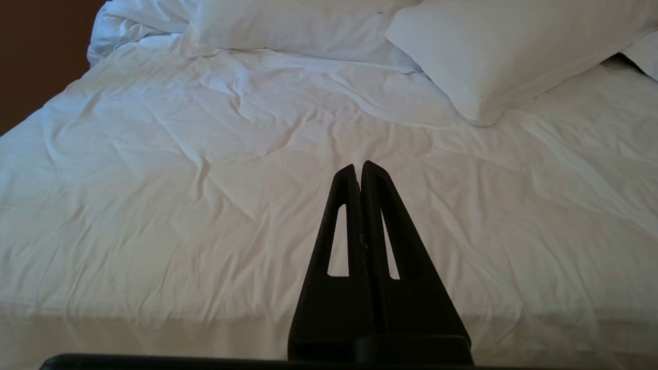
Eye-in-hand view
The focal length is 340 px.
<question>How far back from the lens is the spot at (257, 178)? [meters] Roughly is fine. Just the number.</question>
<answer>0.62</answer>
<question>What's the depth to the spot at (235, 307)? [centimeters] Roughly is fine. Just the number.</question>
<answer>46</answer>
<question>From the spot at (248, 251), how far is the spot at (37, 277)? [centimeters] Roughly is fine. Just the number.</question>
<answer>32</answer>
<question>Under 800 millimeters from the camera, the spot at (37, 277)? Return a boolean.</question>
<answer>true</answer>
